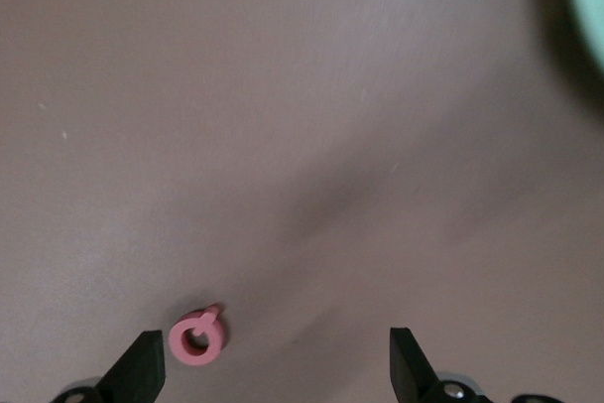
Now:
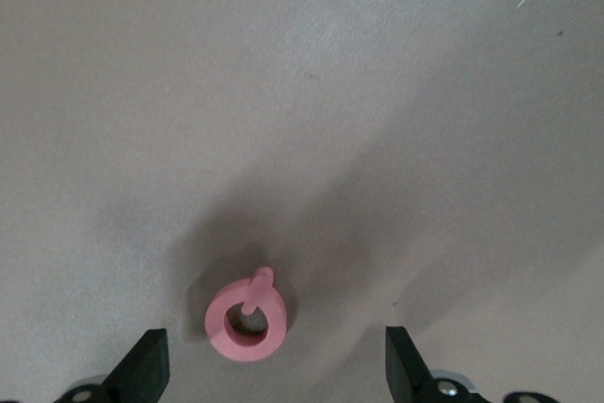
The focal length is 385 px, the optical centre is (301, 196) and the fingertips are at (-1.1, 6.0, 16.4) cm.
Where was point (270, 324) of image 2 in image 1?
[211, 343]
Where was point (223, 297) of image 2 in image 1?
[182, 322]
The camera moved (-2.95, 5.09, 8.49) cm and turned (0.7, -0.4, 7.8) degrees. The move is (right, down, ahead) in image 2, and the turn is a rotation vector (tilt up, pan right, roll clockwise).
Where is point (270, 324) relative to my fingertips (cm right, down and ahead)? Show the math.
In image 1: (211, 343)
Lens distortion: small
Without the rotation = (211, 343) rotated by (-0.7, 0.4, -7.8) degrees = (235, 359)
Disparity in x = 235 - 270 = -35 px
Pixels from centre = 235 - 301 = -66 px
Depth = (focal length · move right - pixels from centre · move ahead) / disparity = (385 · (-2.95) - (-66) · 8.49) / (-35) = (-1135.75 - (-560.34)) / (-35) = -575.41 / (-35) = 16.4 cm
Right of the camera = (x - centre x) · depth / focal length = (270 - 301) · 16.4 / 385 = -1.3 cm
Down from the camera = (y - centre y) · depth / focal length = (324 - 196) · 16.4 / 385 = 5.5 cm
From the fingertips = (right, down, depth) - fingertips = (-1.3, 5.5, 16.4) - (-1.1, 6.0, 16.4) = (-0.2, -0.5, 0.0) cm
Between the fingers? yes
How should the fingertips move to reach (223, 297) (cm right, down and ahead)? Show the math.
In image 1: (182, 322)
Lens distortion: small
Without the rotation = (182, 322) rotated by (-0.7, 0.4, -7.8) degrees = (203, 342)
Disparity in y = 342 - 297 = 45 px
Pixels from centre = 342 - 196 = 146 px
Depth = (focal length · move down - pixels from centre · move ahead) / disparity = (385 · 5.09 - 146 · 8.49) / 45 = (1959.65 - 1239.54) / 45 = 720.11 / 45 = 16.0 cm
Right of the camera = (x - centre x) · depth / focal length = (223 - 301) · 16.0 / 385 = -3.2 cm
Down from the camera = (y - centre y) · depth / focal length = (297 - 196) · 16.0 / 385 = 4.2 cm
From the fingertips = (right, down, depth) - fingertips = (-3.2, 4.2, 16.0) - (-1.1, 6.0, 16.4) = (-2.1, -1.8, -0.4) cm
Between the fingers? no
